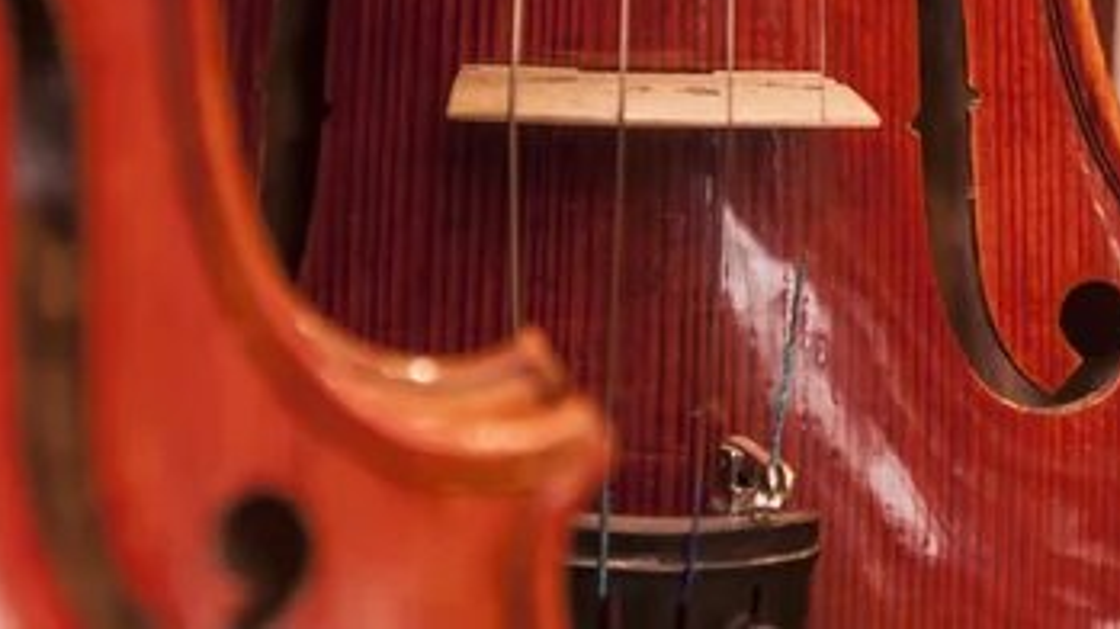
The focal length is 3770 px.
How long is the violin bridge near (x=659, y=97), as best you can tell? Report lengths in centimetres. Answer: 4.3 centimetres
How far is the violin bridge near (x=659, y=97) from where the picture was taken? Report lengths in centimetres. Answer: 38.6 centimetres
